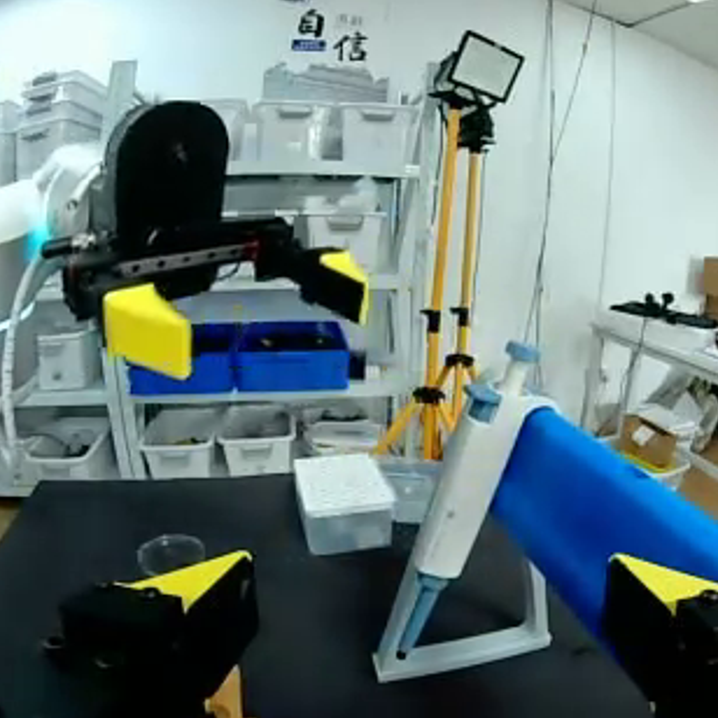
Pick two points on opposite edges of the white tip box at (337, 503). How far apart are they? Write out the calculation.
Actual span ~ 11.0 cm
Opposite edges: (300, 509), (395, 495)
Span in pixels = sqrt((395 - 300)**2 + (509 - 495)**2) = 96 px
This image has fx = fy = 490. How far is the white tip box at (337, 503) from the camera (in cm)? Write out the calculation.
Distance from the camera = focal length * actual span / span in pixels = 490 * 11.0 / 96 = 56.1 cm
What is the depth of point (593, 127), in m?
2.424
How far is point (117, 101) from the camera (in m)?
1.269
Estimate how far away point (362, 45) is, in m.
1.937
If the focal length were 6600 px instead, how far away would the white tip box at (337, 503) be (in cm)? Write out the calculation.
Distance from the camera = focal length * actual span / span in pixels = 6600 * 11.0 / 96 = 756.2 cm
